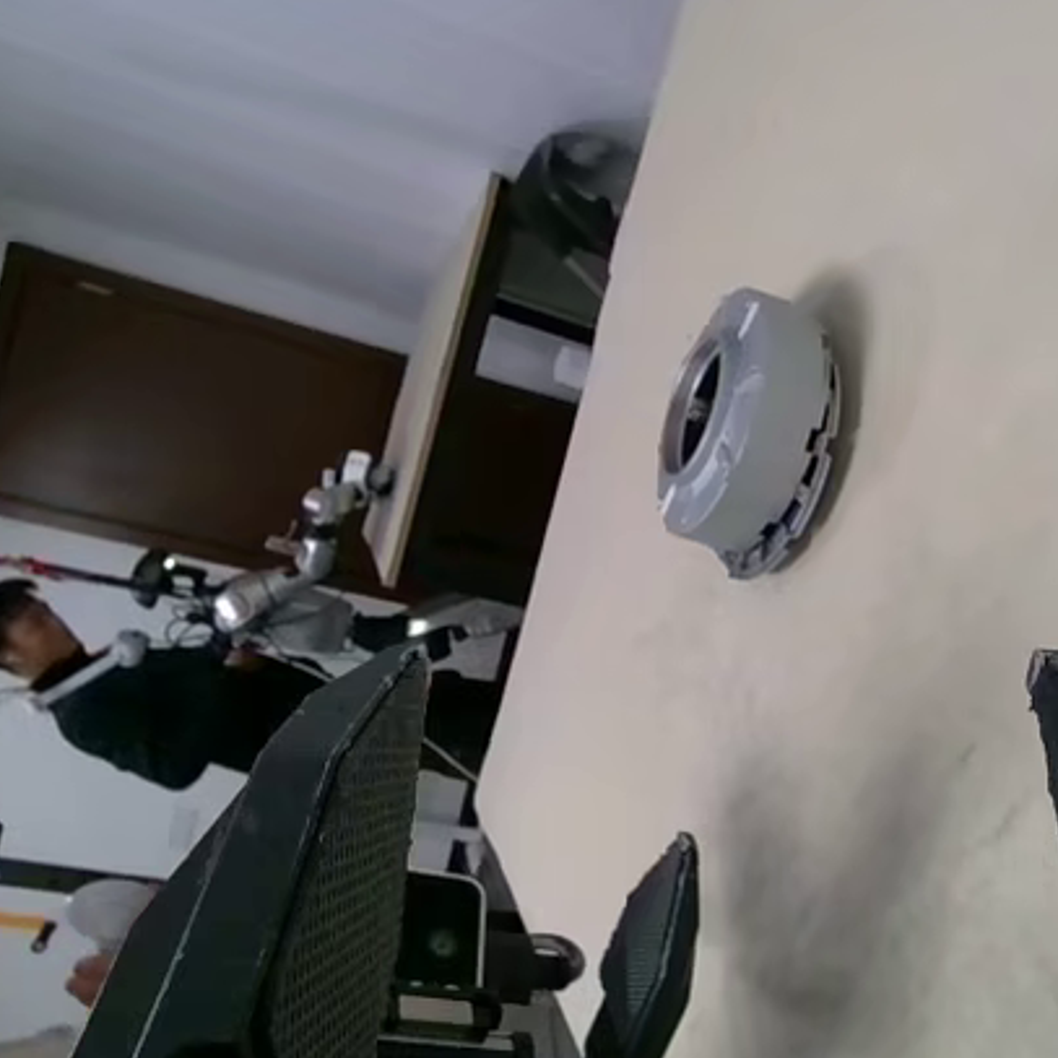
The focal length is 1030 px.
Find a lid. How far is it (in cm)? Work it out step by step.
Position in the image: (747, 425)
Edges: (725, 563), (778, 298)
Span in pixels = sqrt((778 - 725)**2 + (563 - 298)**2) = 270 px
Real span ~ 9.5 cm
Depth = focal length * real span / span in pixels = 1030 * 9.5 / 270 = 36.2 cm
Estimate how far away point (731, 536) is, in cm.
35.5
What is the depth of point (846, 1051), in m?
0.254
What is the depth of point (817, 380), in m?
0.338
